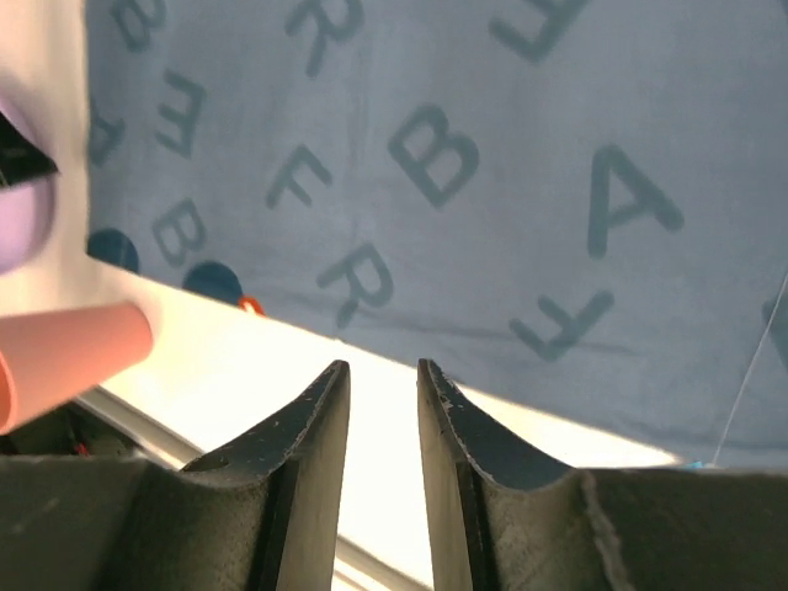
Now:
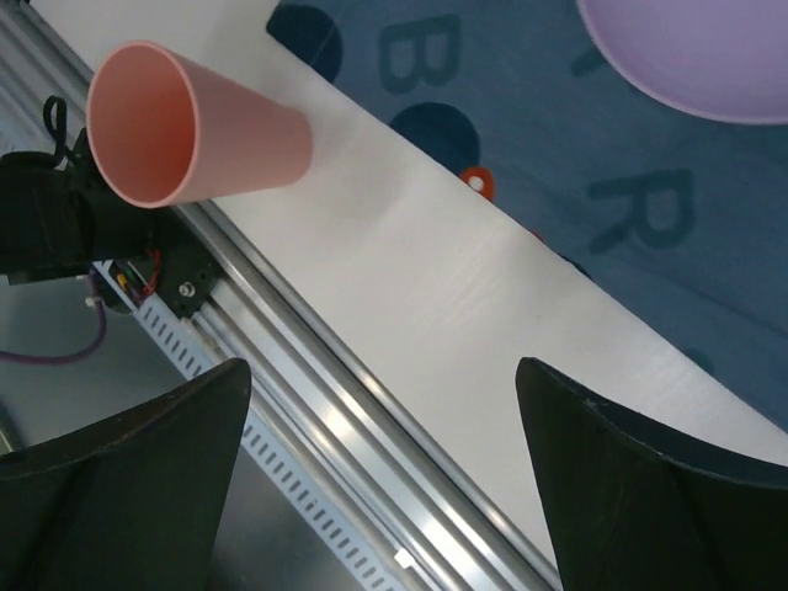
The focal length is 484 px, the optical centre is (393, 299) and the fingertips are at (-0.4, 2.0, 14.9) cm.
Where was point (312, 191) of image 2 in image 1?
[162, 355]
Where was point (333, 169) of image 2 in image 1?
[166, 334]
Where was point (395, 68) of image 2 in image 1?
[170, 248]
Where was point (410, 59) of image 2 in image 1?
[176, 239]
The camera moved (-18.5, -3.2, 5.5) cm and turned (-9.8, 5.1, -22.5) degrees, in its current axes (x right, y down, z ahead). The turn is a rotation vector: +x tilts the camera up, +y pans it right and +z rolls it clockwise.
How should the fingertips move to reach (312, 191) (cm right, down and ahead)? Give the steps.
Match in image 1: (162, 355)
Lens distortion: small
Without the rotation = (162, 355) rotated by (9.8, -5.1, 22.5) degrees = (117, 168)
Disparity in x = 117 − 312 = -195 px
Pixels from centre = 117 − 393 = -276 px
Depth = (focal length × move right − pixels from centre × move ahead) ÷ disparity = (484 × (-18.5) − (-276) × 5.5) ÷ (-195) = (-8954 − (-1518)) ÷ (-195) = -7436 ÷ (-195) = 38.1 cm
Right of the camera = (x − centre x) × depth ÷ focal length = (312 − 393) × 38.1 ÷ 484 = -6.4 cm
Down from the camera = (y − centre y) × depth ÷ focal length = (191 − 299) × 38.1 ÷ 484 = -8.5 cm
From the fingertips = (right, down, depth) − fingertips = (-6.4, -8.5, 38.1) − (-0.4, 2.0, 14.9) = (-6.0, -10.5, 23.2) cm
Between the fingers? no
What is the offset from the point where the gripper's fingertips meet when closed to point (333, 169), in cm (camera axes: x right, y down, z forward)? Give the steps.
Match in image 1: (166, 334)
Lens distortion: small
Without the rotation = (166, 334) rotated by (9.8, -5.1, 22.5) degrees = (128, 148)
Disparity in x = 128 − 333 = -205 px
Pixels from centre = 128 − 393 = -265 px
Depth = (focal length × move right − pixels from centre × move ahead) ÷ disparity = (484 × (-18.5) − (-265) × 5.5) ÷ (-205) = (-8954 − (-1457.5)) ÷ (-205) = -7496.5 ÷ (-205) = 36.6 cm
Right of the camera = (x − centre x) × depth ÷ focal length = (333 − 393) × 36.6 ÷ 484 = -4.5 cm
Down from the camera = (y − centre y) × depth ÷ focal length = (169 − 299) × 36.6 ÷ 484 = -9.8 cm
From the fingertips = (right, down, depth) − fingertips = (-4.5, -9.8, 36.6) − (-0.4, 2.0, 14.9) = (-4.1, -11.8, 21.7) cm
Between the fingers? no
